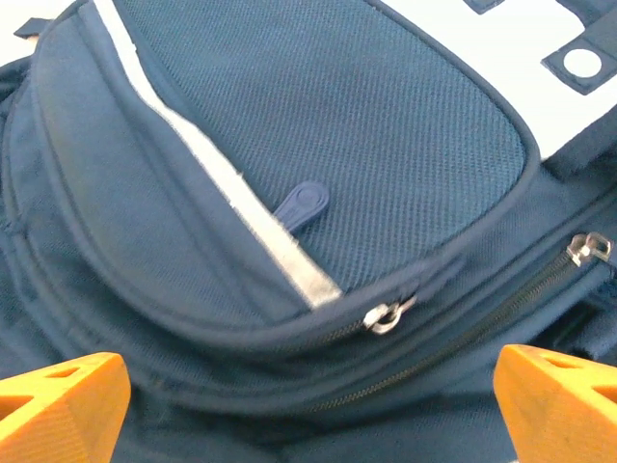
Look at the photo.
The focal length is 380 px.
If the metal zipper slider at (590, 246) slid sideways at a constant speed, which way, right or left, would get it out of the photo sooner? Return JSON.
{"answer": "right"}
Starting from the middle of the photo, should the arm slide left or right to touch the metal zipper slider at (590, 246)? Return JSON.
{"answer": "right"}
